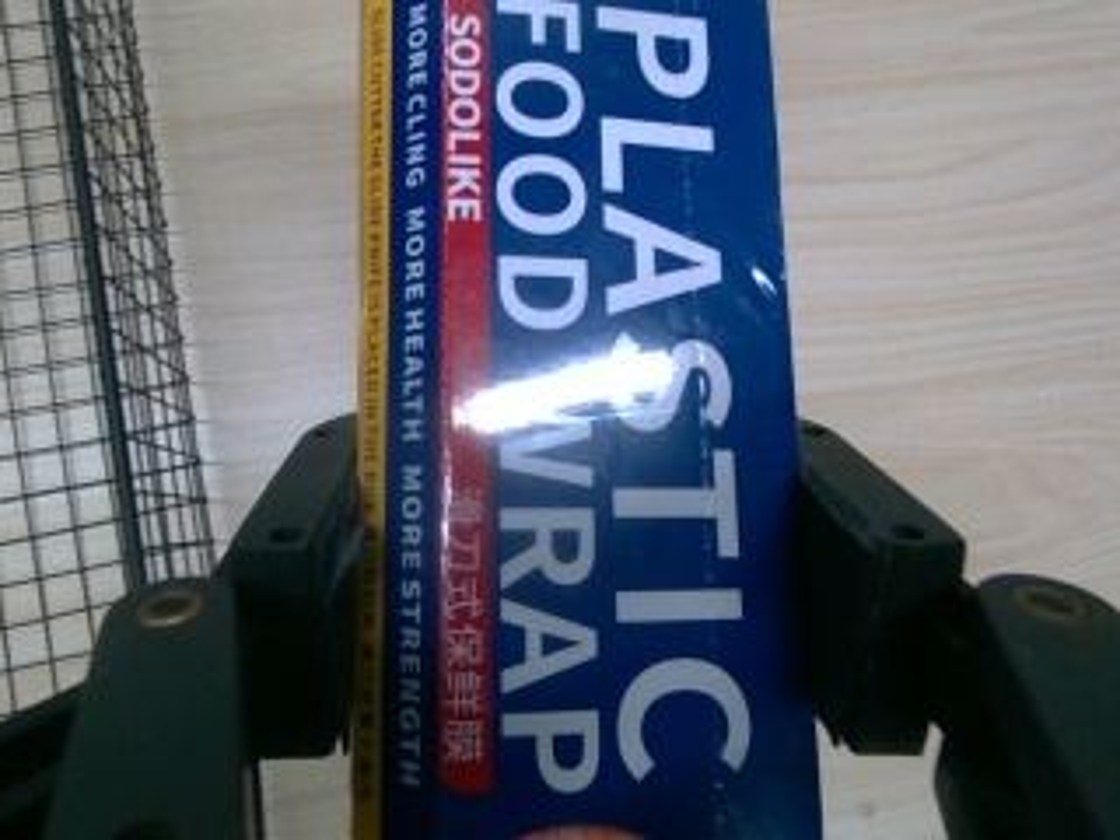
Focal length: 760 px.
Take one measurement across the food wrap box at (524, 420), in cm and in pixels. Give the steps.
Actual span ≈ 4.9 cm
Edges: (362, 420), (792, 420)
Span in the image = 792 − 362 = 430 px
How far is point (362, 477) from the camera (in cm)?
8.4
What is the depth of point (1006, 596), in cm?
6.8
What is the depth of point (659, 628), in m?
0.080
